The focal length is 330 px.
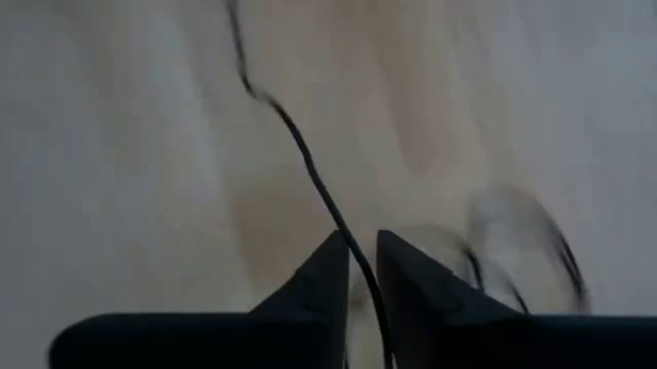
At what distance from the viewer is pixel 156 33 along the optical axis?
0.144 m

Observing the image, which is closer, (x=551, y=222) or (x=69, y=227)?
(x=69, y=227)

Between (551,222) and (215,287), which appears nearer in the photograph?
(215,287)

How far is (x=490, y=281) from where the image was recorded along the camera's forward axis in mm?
173

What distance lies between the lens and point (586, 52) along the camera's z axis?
18.4cm

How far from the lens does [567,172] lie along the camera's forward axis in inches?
7.16

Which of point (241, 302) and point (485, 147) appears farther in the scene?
point (485, 147)

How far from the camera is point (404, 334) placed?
0.253 ft

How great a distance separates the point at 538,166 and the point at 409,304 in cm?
14.6

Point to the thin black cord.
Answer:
(309,169)

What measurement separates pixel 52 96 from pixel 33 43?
2.2 cm

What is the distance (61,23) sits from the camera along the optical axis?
0.137 metres

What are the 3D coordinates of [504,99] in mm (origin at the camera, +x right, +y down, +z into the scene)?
(91, -45, 175)

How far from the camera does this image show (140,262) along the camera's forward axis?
0.468ft

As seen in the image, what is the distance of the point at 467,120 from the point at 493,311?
5.28 inches

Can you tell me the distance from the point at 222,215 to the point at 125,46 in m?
0.084

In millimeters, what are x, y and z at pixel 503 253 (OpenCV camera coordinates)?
(90, 36, 175)

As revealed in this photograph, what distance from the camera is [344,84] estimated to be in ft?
0.521
